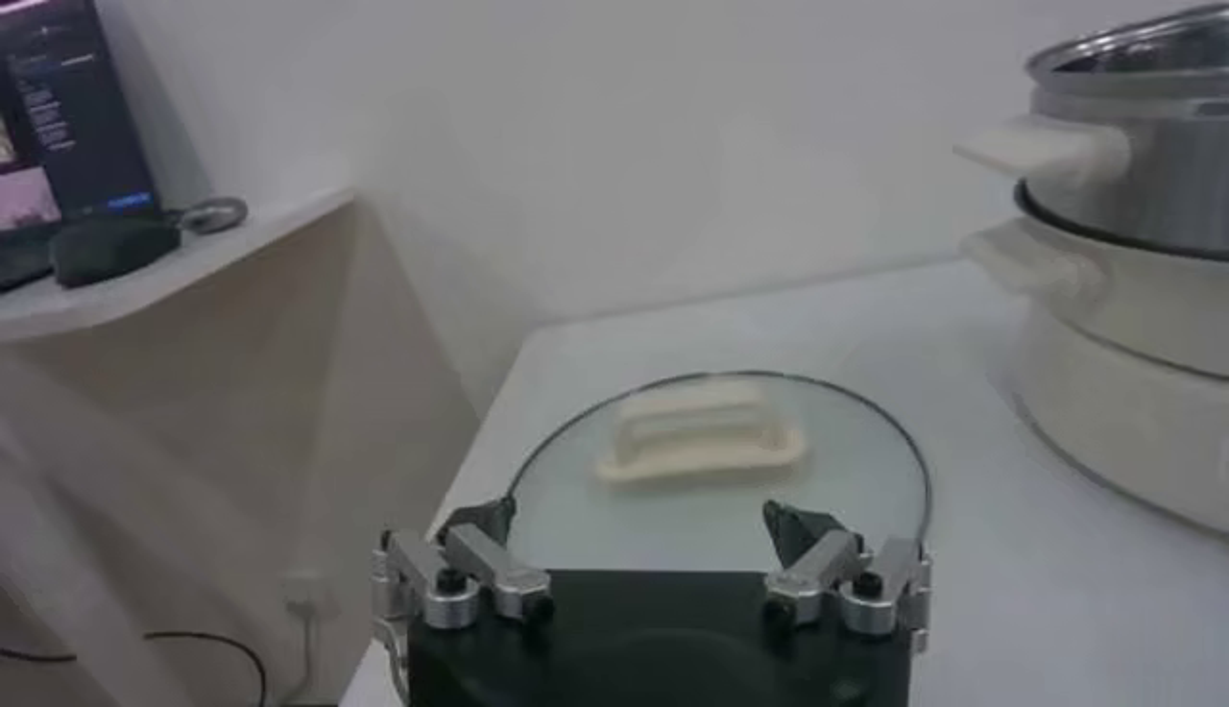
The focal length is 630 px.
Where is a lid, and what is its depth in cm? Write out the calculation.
Position in the image: (646, 485)
Opposite edges: (521, 470), (926, 470)
Span in pixels = 926 - 521 = 405 px
Actual span ~ 28.7 cm
Depth = focal length * actual span / span in pixels = 630 * 28.7 / 405 = 44.6 cm
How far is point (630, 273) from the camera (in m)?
0.724
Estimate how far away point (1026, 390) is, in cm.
41.3
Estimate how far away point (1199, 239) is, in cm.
25.8
